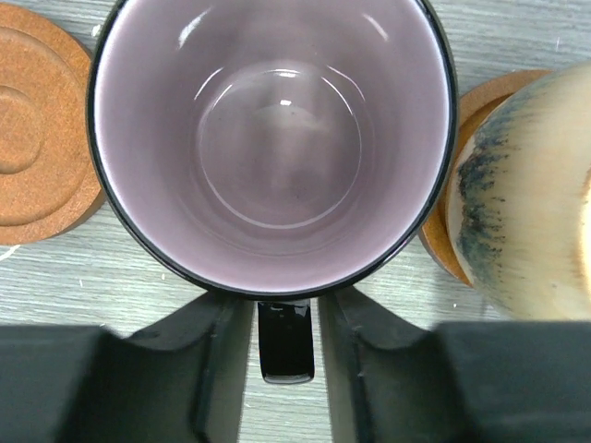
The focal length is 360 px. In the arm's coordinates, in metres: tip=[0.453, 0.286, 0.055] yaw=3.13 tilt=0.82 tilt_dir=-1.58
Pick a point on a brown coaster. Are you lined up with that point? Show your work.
Brown coaster: pixel (50, 188)
Spot straight below the gripper: (285, 269)
Gap right in the picture ≈ -0.111 m
Gap up in the picture ≈ 0.034 m
Picture right, in the arm's axes = (cos(yaw), sin(yaw)) = (cos(3.13), sin(3.13)) = (-1.000, 0.012)
Picture up, in the arm's axes = (-sin(yaw), cos(yaw)) = (-0.012, -1.000)
Move = gap right × picture right + gap up × picture up = -0.111 × (-1.000, 0.012) + 0.034 × (-0.012, -1.000) = (0.111, -0.035) m
New position = tip + move = (0.453, 0.286) + (0.111, -0.035) = (0.564, 0.251) m
Length of the move = √(0.111² + (-0.035)²) = 0.116 m
Lined up (within 0.02 m)? 0.116 ≥ 0.02, so no
